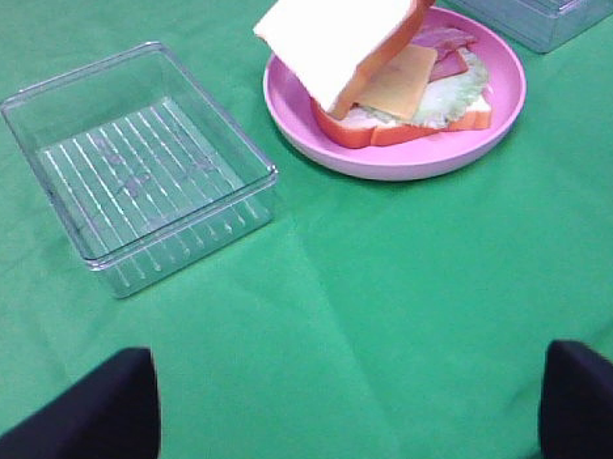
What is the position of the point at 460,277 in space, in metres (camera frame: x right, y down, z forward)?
(0.103, 0.032, 0.427)

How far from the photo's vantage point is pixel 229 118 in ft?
1.556

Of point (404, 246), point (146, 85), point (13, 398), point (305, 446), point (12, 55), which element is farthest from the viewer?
point (12, 55)

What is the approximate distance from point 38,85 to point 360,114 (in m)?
0.245

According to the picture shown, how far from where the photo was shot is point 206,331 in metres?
0.414

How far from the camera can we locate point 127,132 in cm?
54.0

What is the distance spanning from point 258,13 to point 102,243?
0.302m

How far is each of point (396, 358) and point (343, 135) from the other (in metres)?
0.189

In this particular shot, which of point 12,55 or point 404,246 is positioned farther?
point 12,55

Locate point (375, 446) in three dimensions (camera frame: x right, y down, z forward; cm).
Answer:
(3.8, 12.1, 36.0)

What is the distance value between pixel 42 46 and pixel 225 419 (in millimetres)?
426

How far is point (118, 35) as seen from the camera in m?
0.631

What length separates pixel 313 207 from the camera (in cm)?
47.5

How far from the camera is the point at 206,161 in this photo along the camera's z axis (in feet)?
1.680

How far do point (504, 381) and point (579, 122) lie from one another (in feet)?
0.812

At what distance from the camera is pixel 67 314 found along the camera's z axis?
1.410 feet

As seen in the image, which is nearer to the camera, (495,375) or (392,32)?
(495,375)

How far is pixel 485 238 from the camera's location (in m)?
0.447

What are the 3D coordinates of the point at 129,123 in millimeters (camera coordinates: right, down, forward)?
(-146, -88, 547)

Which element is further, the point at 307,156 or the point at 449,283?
the point at 307,156

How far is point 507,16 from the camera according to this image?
0.586m

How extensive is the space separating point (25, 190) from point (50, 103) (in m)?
0.070

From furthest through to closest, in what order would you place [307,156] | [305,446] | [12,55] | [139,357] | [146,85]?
[12,55], [146,85], [307,156], [305,446], [139,357]
